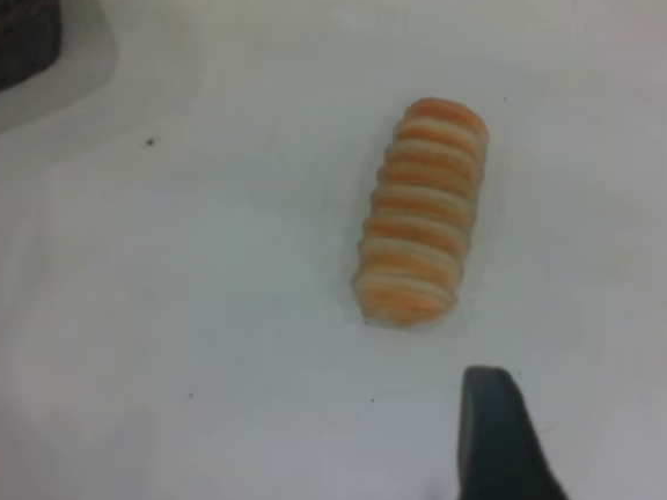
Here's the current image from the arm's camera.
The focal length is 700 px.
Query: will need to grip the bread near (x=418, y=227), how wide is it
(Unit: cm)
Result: Around 6.1 centimetres, I'd say.
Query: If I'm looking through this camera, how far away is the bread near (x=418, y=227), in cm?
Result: 40.1 centimetres, roughly.
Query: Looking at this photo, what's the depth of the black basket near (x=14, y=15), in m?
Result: That's 0.438 metres.
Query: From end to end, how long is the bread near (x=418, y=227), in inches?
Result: Estimated 5.6 inches.
